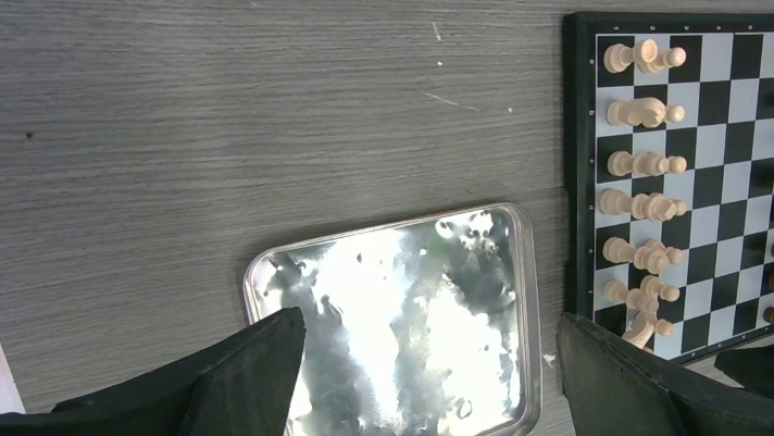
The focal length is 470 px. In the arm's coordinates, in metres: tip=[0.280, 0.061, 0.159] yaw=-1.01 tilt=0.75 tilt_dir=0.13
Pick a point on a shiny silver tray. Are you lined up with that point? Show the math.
Shiny silver tray: at (412, 290)
Spot straight below the gripper: (341, 246)
Gap right in the image ~ 0.044 m
Gap up in the image ~ -0.033 m
Image right, in the arm's axes = (cos(yaw), sin(yaw)) = (cos(-1.01), sin(-1.01)) = (0.532, -0.847)
Image up, in the arm's axes = (-sin(yaw), cos(yaw)) = (0.847, 0.532)
Move = gap right * image right + gap up * image up = 0.044 * (0.532, -0.847) + (-0.033) * (0.847, 0.532) = (-0.005, -0.055) m
New position = tip + move = (0.280, 0.061) + (-0.005, -0.055) = (0.275, 0.006) m
Length of the move = sqrt((-0.005)**2 + (-0.055)**2) = 0.055 m
Lined up (within 0.02 m)? 0.055 >= 0.02, so no
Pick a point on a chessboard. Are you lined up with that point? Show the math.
Chessboard: at (739, 76)
Spot straight below the gripper: (341, 246)
Gap right in the image ~ 0.303 m
Gap up in the image ~ 0.114 m
Image right, in the arm's axes = (cos(yaw), sin(yaw)) = (cos(-1.01), sin(-1.01)) = (0.532, -0.847)
Image up, in the arm's axes = (-sin(yaw), cos(yaw)) = (0.847, 0.532)
Move = gap right * image right + gap up * image up = 0.303 * (0.532, -0.847) + 0.114 * (0.847, 0.532) = (0.258, -0.196) m
New position = tip + move = (0.280, 0.061) + (0.258, -0.196) = (0.538, -0.135) m
Length of the move = sqrt(0.258**2 + (-0.196)**2) = 0.324 m
Lined up (within 0.02 m)? 0.324 >= 0.02, so no
